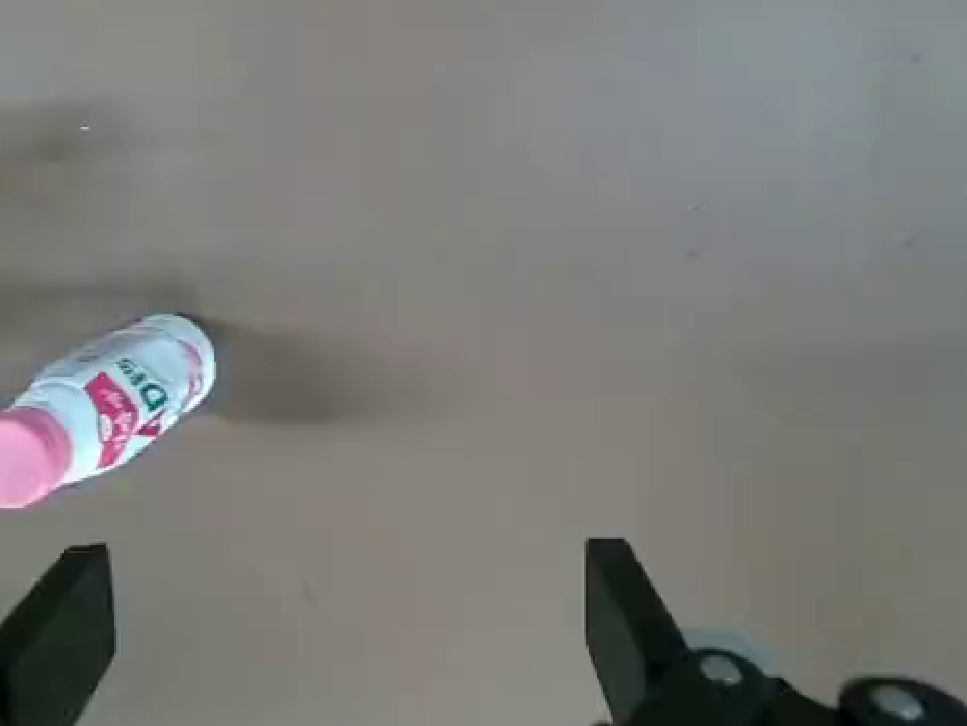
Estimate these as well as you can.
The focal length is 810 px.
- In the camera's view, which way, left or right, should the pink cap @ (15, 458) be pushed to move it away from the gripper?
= left
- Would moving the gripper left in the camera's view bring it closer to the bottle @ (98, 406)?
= yes
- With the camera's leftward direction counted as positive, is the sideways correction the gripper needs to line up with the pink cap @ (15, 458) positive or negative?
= positive
